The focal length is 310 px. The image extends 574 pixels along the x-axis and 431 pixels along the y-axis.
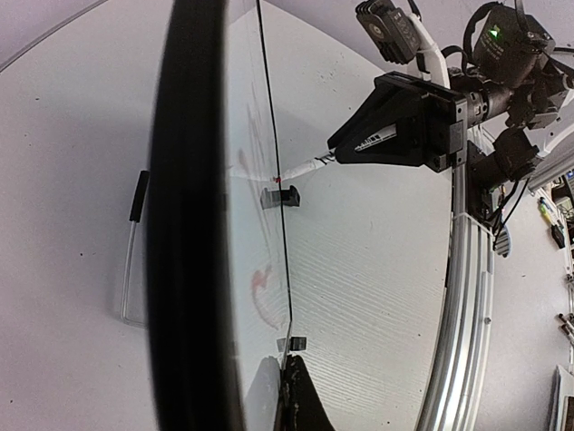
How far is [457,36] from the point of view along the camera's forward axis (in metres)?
0.48

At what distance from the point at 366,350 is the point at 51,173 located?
0.40 metres

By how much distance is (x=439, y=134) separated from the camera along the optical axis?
22.4 cm

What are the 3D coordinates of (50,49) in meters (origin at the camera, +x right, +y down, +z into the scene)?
(-0.343, -0.240, 0.311)

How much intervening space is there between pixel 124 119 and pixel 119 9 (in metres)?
0.26

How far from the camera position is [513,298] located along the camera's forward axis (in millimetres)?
448

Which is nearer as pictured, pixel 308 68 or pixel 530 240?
pixel 308 68

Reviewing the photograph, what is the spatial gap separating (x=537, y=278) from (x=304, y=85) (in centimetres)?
62.3

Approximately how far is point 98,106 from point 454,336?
0.55 meters

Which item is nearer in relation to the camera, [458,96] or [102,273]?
[458,96]

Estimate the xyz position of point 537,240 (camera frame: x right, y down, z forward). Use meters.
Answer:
(0.600, 0.064, 0.572)

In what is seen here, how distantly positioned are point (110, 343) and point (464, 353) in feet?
1.41

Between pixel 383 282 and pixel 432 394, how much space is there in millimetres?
166

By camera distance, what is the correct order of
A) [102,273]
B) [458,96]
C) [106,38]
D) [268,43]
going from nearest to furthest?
[458,96] < [102,273] < [106,38] < [268,43]

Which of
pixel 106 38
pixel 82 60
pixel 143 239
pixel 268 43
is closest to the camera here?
pixel 143 239

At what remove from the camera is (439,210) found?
0.46m

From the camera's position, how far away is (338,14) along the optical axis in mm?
543

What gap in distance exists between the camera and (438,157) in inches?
9.09

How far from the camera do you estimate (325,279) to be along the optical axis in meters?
0.33

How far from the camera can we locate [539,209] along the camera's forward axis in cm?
64.6

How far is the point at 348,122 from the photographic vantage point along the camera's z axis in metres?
0.24

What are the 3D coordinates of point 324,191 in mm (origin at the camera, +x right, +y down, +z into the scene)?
(46, -30, 383)

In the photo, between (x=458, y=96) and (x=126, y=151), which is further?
(x=126, y=151)
